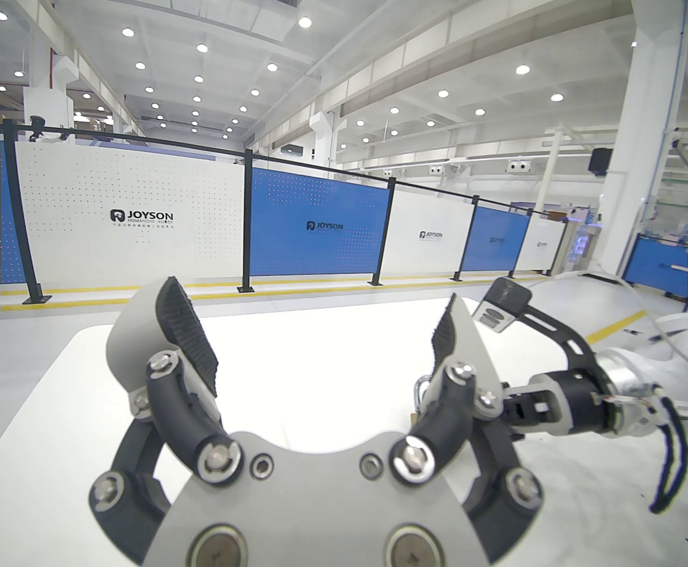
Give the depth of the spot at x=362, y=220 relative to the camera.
2.54 metres

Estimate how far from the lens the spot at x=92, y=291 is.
1.84 metres

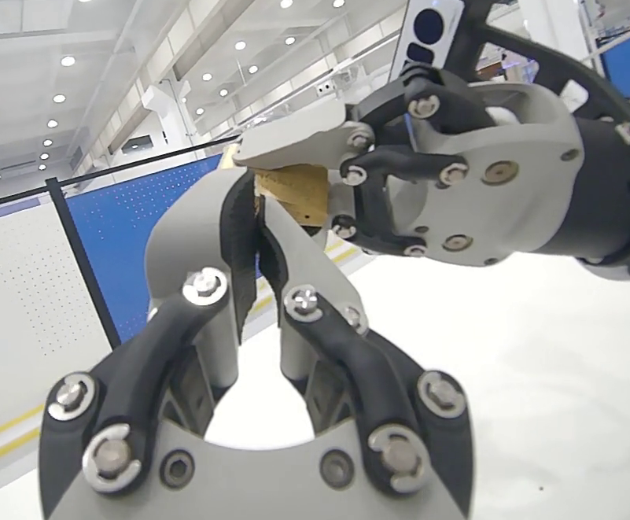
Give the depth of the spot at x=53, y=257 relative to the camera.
1.68 metres

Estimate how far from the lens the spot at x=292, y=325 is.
0.10 metres

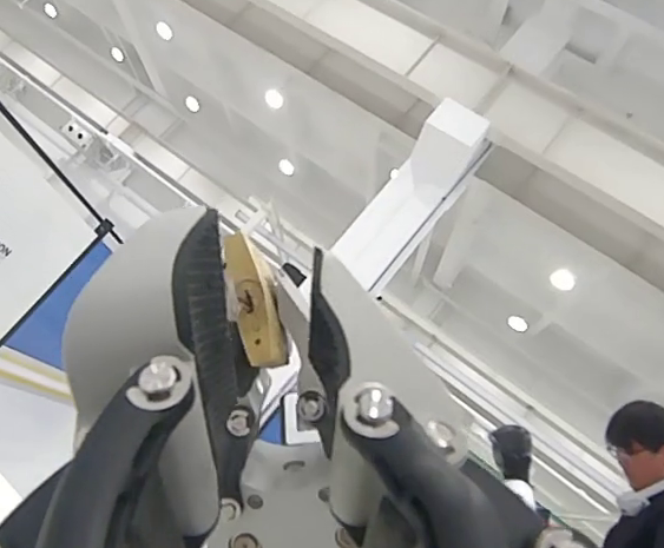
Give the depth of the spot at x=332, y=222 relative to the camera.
7.41 metres

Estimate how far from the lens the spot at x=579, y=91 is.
4.91 metres

